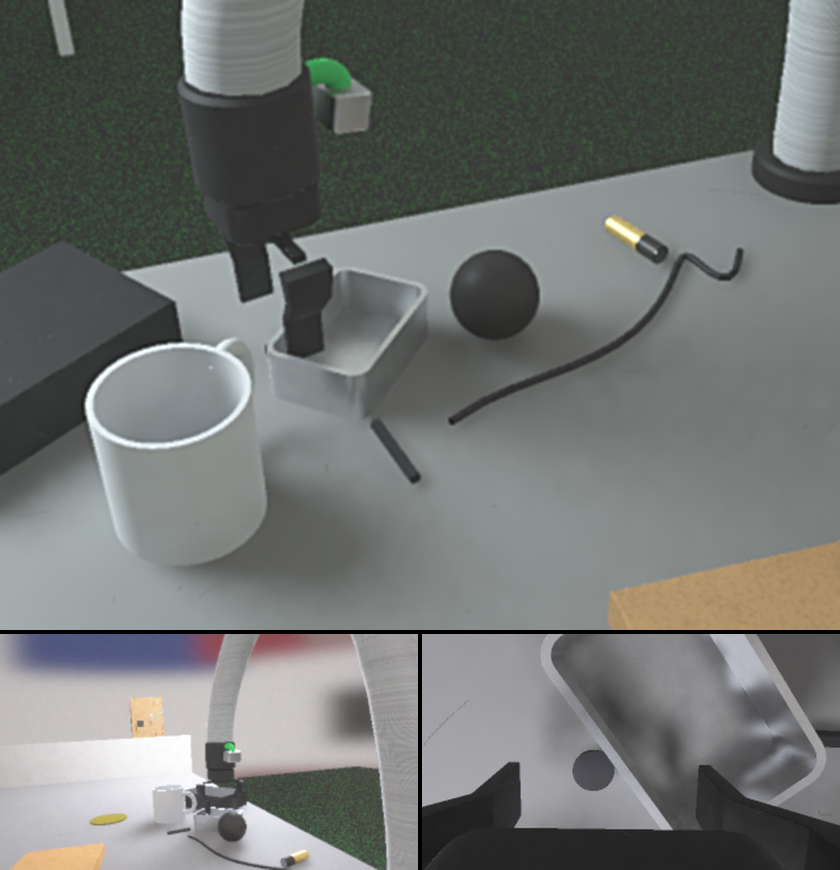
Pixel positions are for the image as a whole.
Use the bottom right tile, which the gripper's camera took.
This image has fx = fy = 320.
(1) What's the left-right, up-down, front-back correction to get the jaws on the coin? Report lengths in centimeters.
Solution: 0.8 centimeters to the left, then 0.0 centimeters up, then 2.1 centimeters forward
